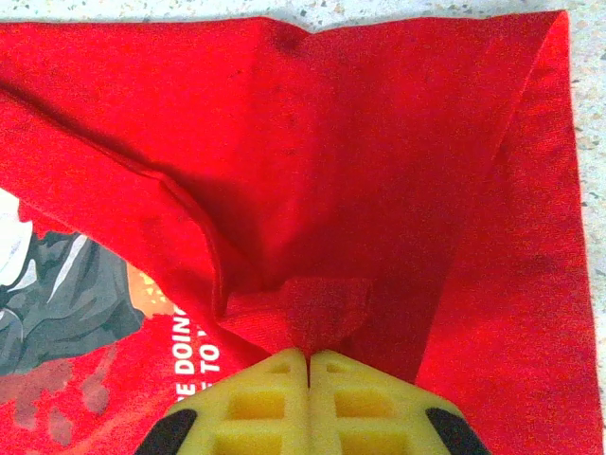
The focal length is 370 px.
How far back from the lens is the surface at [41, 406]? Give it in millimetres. Roughly 193 millimetres from the viewpoint.
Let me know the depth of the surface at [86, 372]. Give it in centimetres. Approximately 18 centimetres.
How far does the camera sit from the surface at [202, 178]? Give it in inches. 6 inches, roughly.
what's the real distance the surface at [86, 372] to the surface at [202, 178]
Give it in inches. 5 inches
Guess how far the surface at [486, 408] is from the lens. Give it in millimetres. Looks like 129 millimetres.
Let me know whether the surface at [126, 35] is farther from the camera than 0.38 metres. No.
